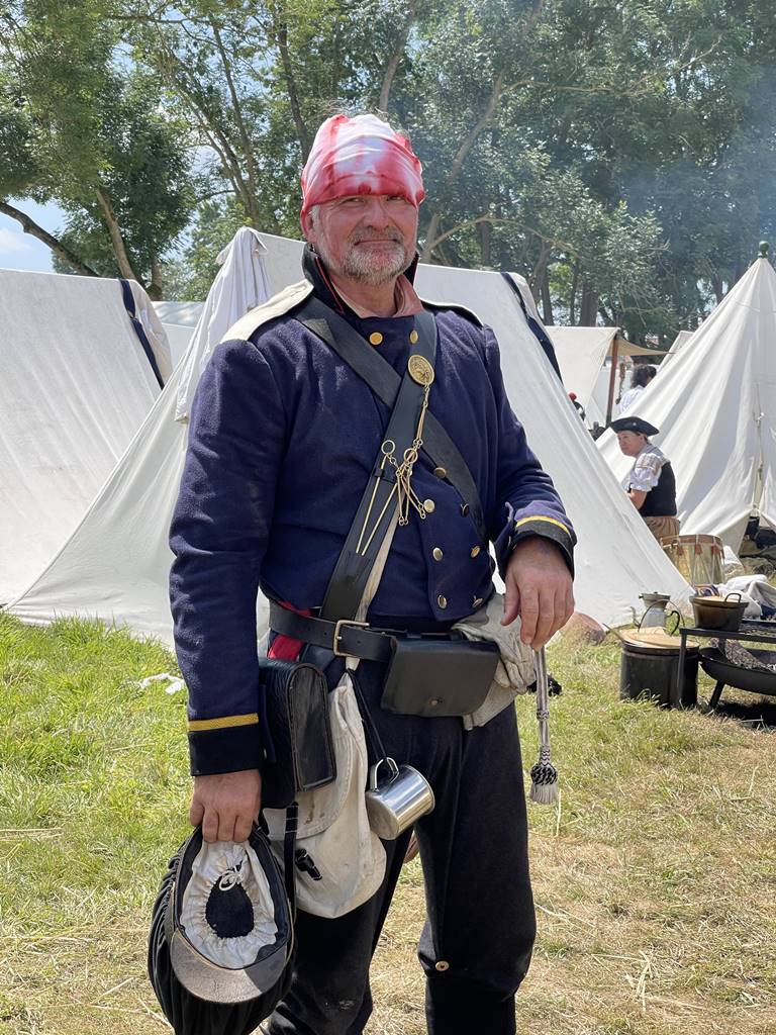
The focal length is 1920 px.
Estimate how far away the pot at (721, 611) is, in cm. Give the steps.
Edges: (692, 609), (744, 611)
True size ≈ 22.7 cm
Size in pixels = √((744 − 692)² + (611 − 609)²) = 52 px
Distance from the camera = focal length × true size ÷ size in pixels = 1920 × 22.7 ÷ 52 = 838.2 cm
